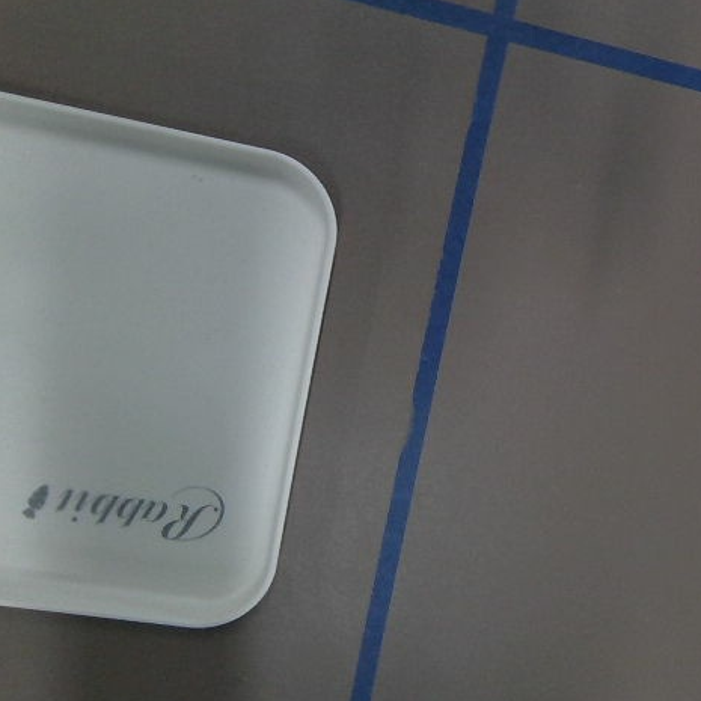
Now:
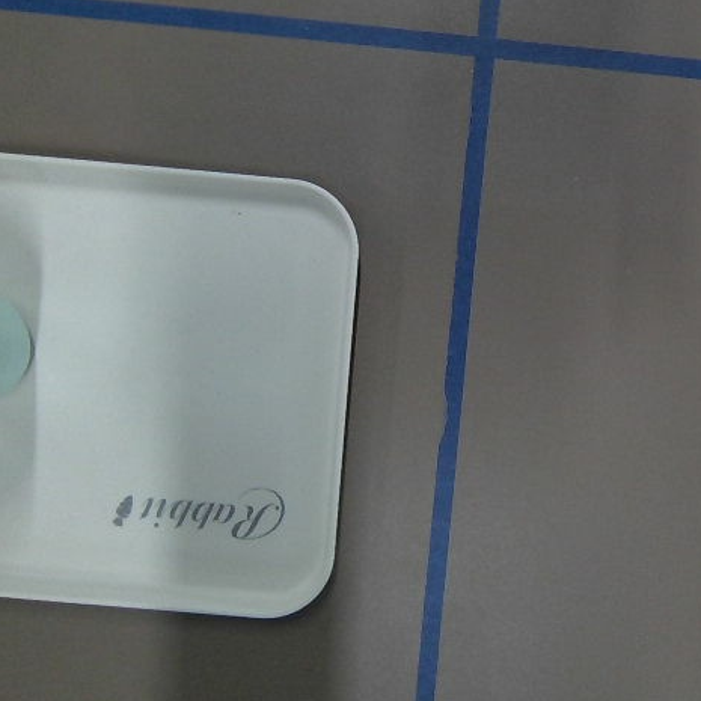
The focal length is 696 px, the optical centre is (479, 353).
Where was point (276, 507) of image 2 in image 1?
[215, 508]
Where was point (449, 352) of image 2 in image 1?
[423, 357]
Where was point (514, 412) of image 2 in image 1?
[484, 426]
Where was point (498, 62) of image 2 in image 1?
[512, 46]
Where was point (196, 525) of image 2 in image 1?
[121, 522]
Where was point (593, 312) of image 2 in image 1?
[577, 331]
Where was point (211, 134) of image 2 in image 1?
[174, 80]
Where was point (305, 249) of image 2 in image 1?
[274, 228]
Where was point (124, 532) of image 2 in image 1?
[35, 525]
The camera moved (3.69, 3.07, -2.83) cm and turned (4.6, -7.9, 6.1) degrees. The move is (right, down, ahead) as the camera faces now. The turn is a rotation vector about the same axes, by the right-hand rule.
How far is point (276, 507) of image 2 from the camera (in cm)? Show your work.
Match in image 1: (215, 508)
Lens distortion: small
Corrected for the turn = (215, 508) rotated by (-4.6, 7.9, -6.1) degrees = (336, 582)
Shift in y = 582 - 507 = 75 px
Pixels from centre = 582 - 353 = 229 px
Depth = (focal length * move down - pixels from centre * move ahead) / shift = (696 * 3.07 - 229 * (-2.83)) / 75 = (2136.72 - (-648.07)) / 75 = 2784.79 / 75 = 37.1 cm
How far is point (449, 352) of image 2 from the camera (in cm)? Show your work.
Match in image 1: (423, 357)
Lens distortion: small
Corrected for the turn = (423, 357) rotated by (-4.6, 7.9, -6.1) degrees = (523, 414)
Shift in x = 523 - 449 = 74 px
Pixels from centre = 523 - 479 = 44 px
Depth = (focal length * move right - pixels from centre * move ahead) / shift = (696 * 3.69 - 44 * (-2.83)) / 74 = (2568.24 - (-124.52)) / 74 = 2692.76 / 74 = 36.4 cm
